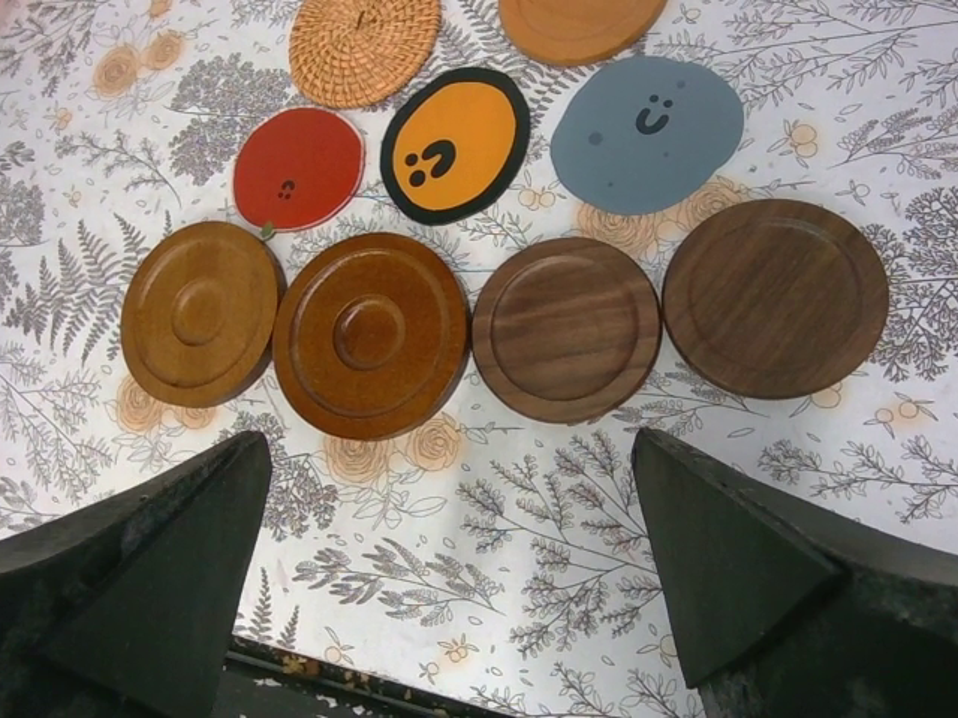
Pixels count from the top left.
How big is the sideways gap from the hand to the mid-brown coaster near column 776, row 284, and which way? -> Right 14.1 centimetres
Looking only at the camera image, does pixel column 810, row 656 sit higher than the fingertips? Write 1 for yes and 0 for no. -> 0
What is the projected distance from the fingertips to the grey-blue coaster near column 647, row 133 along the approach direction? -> About 20.9 centimetres
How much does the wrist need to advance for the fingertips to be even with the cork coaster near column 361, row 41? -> About 30.8 centimetres
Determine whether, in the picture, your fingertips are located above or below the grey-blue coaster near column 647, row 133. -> Below
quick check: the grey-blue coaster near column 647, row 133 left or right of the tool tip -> Right
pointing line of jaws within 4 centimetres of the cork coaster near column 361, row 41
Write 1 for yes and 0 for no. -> 0
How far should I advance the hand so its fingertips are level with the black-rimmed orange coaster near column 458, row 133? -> About 23.7 centimetres
